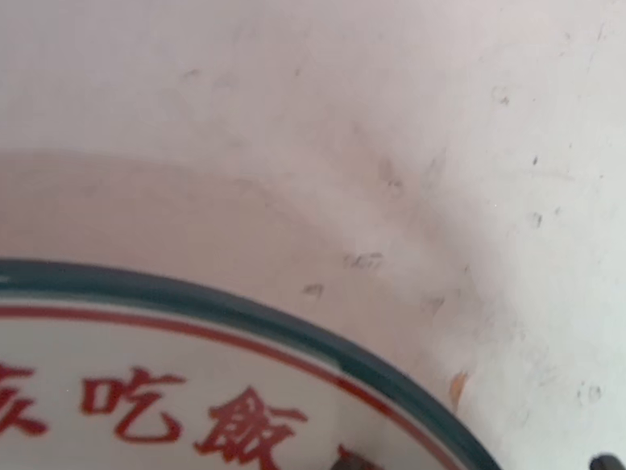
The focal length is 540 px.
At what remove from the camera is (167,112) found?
0.106 m

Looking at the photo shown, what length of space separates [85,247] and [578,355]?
0.348 feet

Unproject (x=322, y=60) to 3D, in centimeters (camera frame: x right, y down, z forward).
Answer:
(0.3, -3.3, 11.0)

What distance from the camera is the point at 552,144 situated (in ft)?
0.394

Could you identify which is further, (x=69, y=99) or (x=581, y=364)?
(x=581, y=364)

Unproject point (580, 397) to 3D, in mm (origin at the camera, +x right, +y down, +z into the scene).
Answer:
(66, 38, 126)

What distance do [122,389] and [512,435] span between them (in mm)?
80

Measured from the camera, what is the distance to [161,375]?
10.7cm

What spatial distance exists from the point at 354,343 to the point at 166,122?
52 mm

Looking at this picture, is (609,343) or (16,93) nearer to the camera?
(16,93)

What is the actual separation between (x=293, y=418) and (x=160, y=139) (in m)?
0.053

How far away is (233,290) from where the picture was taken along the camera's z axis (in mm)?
110

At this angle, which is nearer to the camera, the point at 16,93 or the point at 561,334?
the point at 16,93

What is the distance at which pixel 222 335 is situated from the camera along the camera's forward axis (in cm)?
10.7

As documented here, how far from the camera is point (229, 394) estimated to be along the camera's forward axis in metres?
0.108

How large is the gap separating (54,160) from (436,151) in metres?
0.068

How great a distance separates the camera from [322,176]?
0.365ft

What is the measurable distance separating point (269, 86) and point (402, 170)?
1.20 inches

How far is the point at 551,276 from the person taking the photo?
12.2cm

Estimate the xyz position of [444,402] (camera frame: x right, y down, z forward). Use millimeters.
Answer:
(29, 34, 119)

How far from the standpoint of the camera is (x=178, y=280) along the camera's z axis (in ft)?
0.354
